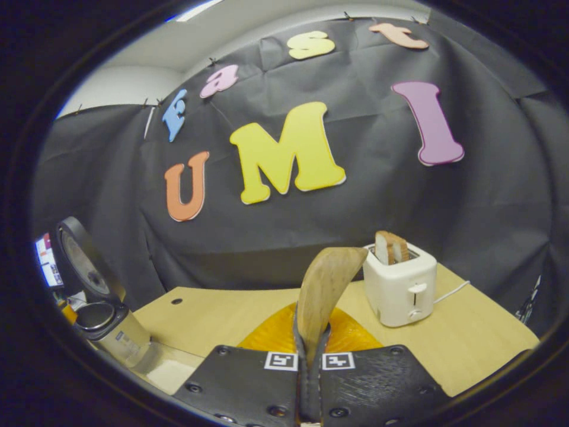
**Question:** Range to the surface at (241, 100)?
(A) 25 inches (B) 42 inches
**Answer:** (A) 25 inches

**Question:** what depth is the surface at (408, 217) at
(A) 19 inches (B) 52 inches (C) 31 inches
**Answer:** (A) 19 inches

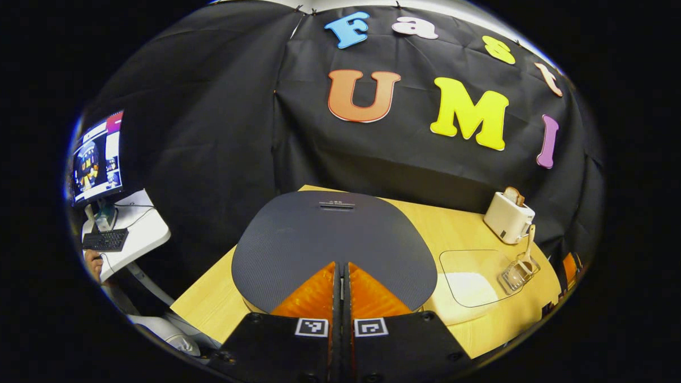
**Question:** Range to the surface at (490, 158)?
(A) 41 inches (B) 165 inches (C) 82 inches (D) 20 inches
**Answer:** (D) 20 inches

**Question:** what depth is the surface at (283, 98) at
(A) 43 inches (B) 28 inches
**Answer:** (B) 28 inches

